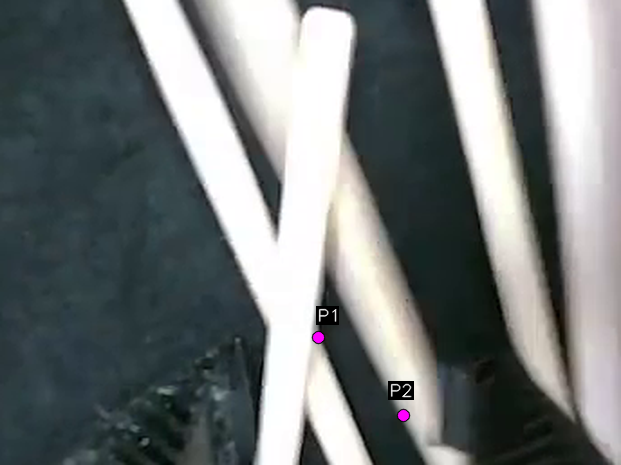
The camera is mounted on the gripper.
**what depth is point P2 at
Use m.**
about 0.124 meters

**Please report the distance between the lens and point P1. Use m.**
about 0.118 meters

